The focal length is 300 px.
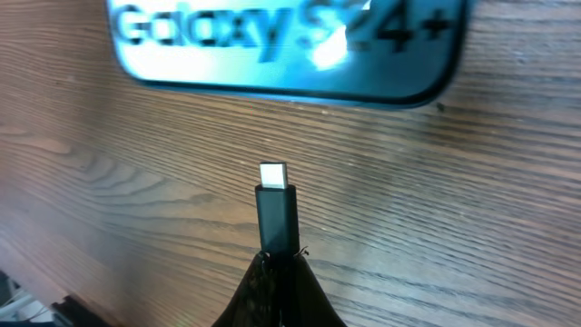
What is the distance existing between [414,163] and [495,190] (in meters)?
0.03

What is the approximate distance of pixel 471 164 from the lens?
0.12 meters

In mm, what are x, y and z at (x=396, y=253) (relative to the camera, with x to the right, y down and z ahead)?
(55, 46, 149)

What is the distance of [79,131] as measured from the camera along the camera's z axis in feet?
0.88

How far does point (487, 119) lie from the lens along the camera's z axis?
0.389ft

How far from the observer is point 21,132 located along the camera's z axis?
0.33 meters

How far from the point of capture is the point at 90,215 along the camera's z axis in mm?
293

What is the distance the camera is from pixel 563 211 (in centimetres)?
11.3

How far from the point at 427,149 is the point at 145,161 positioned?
0.658 feet

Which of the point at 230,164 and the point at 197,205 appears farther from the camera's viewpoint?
the point at 197,205

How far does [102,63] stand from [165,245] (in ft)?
0.51

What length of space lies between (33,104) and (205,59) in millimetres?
342

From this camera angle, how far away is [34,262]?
0.39 metres

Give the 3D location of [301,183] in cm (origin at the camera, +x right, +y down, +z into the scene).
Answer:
(0.8, 1.2, 16.7)

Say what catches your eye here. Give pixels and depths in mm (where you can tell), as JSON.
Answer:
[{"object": "connector", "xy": [271, 173]}, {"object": "phone", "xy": [290, 45], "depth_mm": 55}]

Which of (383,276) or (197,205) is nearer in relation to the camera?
(383,276)

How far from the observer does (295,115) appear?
0.16m

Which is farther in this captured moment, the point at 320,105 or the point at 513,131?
the point at 320,105
